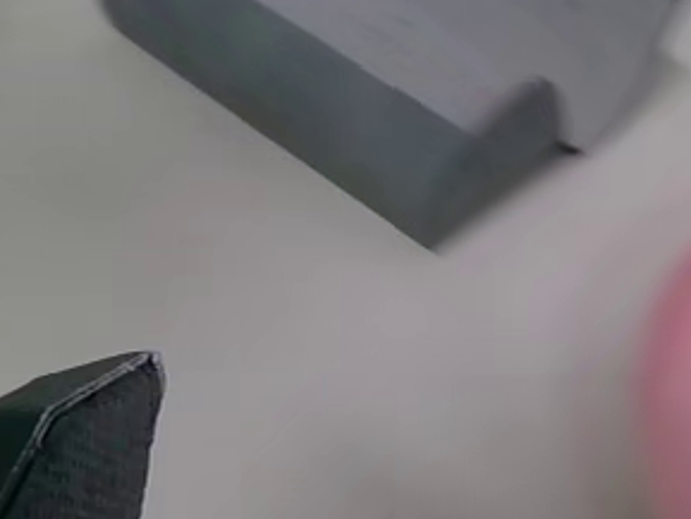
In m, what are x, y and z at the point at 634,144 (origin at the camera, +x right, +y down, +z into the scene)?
(0.087, -0.035, 0.284)

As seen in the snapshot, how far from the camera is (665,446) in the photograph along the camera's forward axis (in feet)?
0.604

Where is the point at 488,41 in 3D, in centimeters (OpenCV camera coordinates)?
(4.9, -7.3, 32.2)

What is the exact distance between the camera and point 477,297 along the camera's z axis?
235 millimetres

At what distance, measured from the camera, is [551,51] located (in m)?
0.307

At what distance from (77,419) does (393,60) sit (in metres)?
0.251

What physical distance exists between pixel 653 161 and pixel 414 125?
0.082 m

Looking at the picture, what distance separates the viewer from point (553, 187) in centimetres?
26.8

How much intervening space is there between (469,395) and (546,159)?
92 millimetres

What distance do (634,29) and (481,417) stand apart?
144mm

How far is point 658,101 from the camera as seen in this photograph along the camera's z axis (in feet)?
0.986

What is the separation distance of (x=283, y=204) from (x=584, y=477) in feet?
0.373

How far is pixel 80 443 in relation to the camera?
79mm

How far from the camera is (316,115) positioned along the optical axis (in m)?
0.264

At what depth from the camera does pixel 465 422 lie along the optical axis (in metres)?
0.204

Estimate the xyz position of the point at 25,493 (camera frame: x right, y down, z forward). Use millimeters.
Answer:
(-23, 17, 68)

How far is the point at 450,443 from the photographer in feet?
0.657
